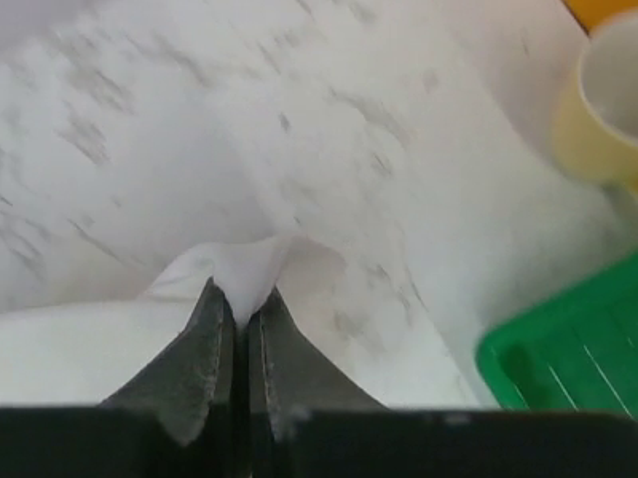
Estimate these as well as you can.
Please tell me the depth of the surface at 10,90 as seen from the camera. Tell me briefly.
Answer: The camera is 49cm from the surface at 10,90.
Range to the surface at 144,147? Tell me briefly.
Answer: It's about 47cm away.
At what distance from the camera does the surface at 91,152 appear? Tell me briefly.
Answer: It's about 47cm away.
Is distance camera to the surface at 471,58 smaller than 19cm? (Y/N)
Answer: N
